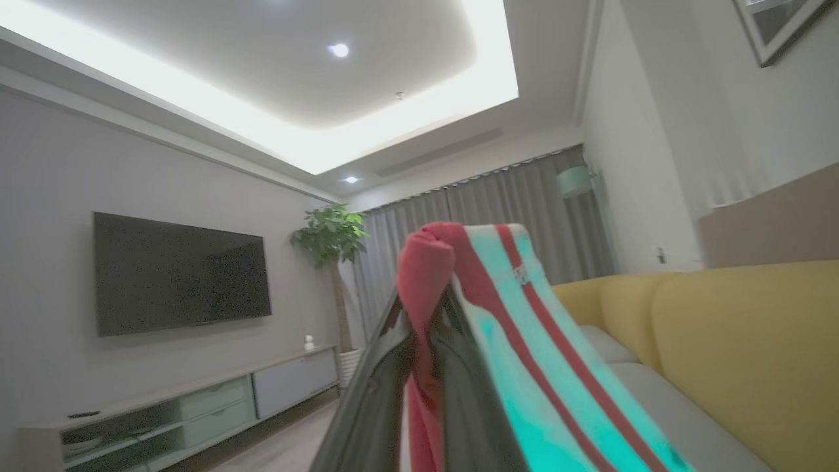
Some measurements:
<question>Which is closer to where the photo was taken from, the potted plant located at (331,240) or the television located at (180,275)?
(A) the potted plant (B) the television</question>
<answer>(B)</answer>
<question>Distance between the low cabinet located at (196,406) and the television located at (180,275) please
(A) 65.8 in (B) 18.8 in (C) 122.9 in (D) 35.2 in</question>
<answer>(D)</answer>
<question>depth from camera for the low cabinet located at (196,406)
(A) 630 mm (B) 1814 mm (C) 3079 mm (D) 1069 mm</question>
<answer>(B)</answer>
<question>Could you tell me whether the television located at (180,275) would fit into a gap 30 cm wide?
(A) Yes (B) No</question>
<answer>(B)</answer>
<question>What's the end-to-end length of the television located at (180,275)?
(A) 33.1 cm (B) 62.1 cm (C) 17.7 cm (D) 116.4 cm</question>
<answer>(D)</answer>
